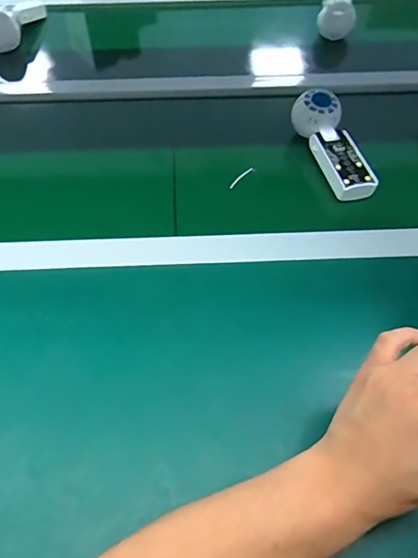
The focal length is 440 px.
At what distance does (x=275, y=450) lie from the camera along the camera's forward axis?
374 mm

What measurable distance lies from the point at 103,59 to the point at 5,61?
28.2 centimetres

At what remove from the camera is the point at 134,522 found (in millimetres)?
337

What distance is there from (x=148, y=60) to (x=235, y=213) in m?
0.55

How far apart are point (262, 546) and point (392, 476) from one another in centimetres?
8.8

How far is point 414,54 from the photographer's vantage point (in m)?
0.81

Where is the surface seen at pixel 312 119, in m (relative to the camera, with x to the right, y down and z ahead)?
(0.135, -0.209, 0.575)

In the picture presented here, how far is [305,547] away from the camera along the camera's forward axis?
0.891ft

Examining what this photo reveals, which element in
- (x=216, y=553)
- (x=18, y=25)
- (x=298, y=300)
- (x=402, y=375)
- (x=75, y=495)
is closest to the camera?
(x=216, y=553)

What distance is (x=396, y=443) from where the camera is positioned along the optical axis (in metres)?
0.28

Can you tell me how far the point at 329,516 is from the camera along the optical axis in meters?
0.28

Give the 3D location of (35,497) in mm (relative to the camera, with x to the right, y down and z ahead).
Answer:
(-135, 168, 341)

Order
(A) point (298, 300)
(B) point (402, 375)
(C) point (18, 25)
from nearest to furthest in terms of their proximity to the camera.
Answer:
(B) point (402, 375) → (A) point (298, 300) → (C) point (18, 25)

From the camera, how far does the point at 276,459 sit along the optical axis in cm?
37.0

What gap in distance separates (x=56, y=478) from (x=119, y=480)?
1.96 inches

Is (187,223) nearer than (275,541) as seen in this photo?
No

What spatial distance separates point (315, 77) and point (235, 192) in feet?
0.90

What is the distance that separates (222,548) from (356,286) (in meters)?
0.29

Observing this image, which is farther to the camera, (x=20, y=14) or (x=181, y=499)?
(x=20, y=14)

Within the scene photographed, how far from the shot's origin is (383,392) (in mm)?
298

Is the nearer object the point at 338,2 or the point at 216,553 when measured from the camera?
the point at 216,553

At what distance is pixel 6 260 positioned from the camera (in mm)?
465

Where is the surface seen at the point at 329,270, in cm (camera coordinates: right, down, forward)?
(12.5, -0.9, 46.7)
